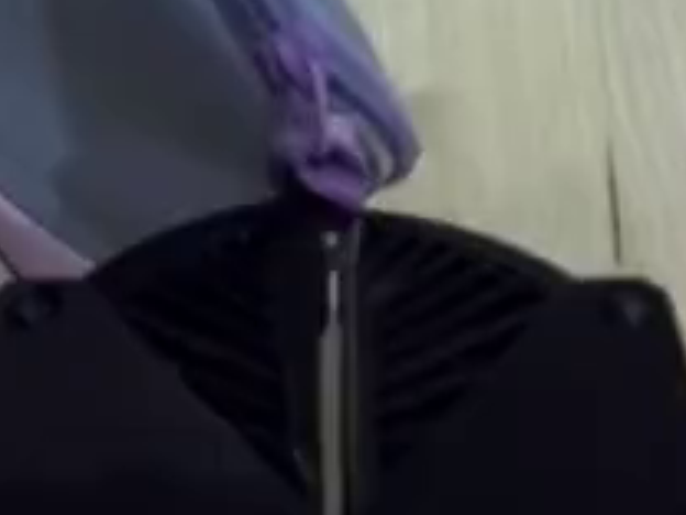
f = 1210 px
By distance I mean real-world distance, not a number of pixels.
[INFO] Distance (point column 559, row 120, point column 572, row 100): 0.6cm
[INFO] distance from camera to point column 420, row 8: 29.4cm
[INFO] range point column 578, row 150 to point column 420, row 8: 5.3cm
